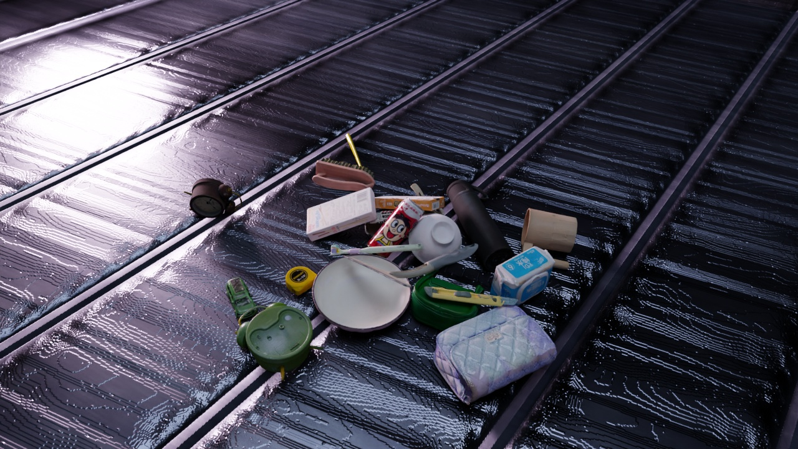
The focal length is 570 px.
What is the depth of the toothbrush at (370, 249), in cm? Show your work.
Opposite edges: (330, 250), (419, 249)
Actual span across the line of sight: about 18.3 cm
Span in pixels = sqrt((419 - 330)^2 + (250 - 249)^2) = 89 px
Depth = focal length * actual span / span in pixels = 570 * 18.3 / 89 = 117.2 cm
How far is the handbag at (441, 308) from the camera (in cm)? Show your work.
Opposite edges: (411, 292), (478, 312)
Actual span across the line of sight: about 13.5 cm
Span in pixels = sqrt((478 - 411)^2 + (312 - 292)^2) = 70 px
Depth = focal length * actual span / span in pixels = 570 * 13.5 / 70 = 109.9 cm
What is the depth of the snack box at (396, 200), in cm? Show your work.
Opposite edges: (375, 203), (445, 203)
Actual span across the line of sight: about 15.7 cm
Span in pixels = 445 - 375 = 70 px
Depth = focal length * actual span / span in pixels = 570 * 15.7 / 70 = 127.8 cm
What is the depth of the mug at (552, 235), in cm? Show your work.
Opposite edges: (521, 233), (574, 244)
Actual span across the line of sight: about 11.7 cm
Span in pixels = sqrt((574 - 521)^2 + (244 - 233)^2) = 54 px
Depth = focal length * actual span / span in pixels = 570 * 11.7 / 54 = 123.5 cm
